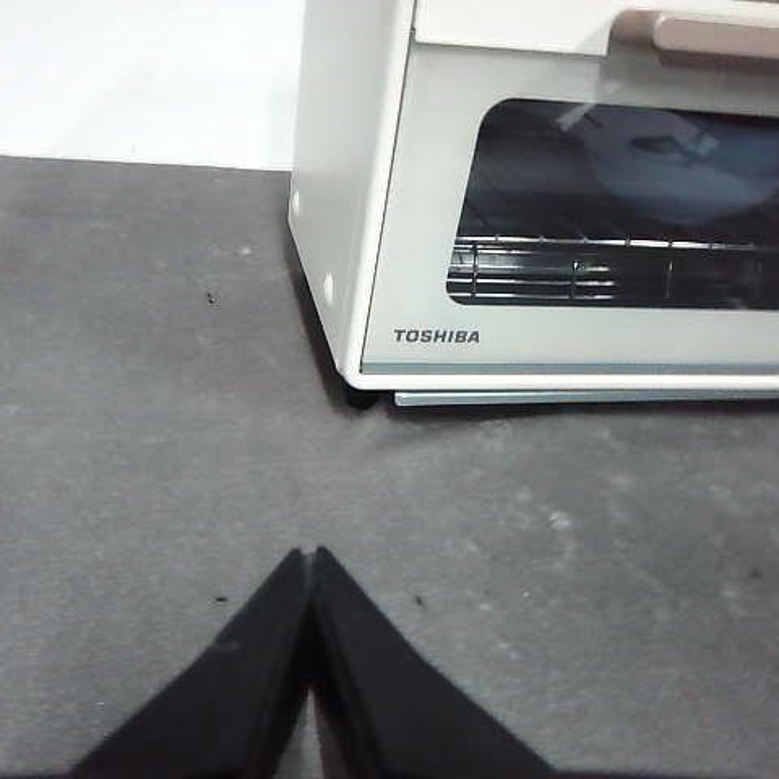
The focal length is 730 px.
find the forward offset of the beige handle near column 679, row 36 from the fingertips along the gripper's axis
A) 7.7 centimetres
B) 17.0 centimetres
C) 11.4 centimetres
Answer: B
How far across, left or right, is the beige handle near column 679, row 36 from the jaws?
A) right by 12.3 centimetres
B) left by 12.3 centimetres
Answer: A
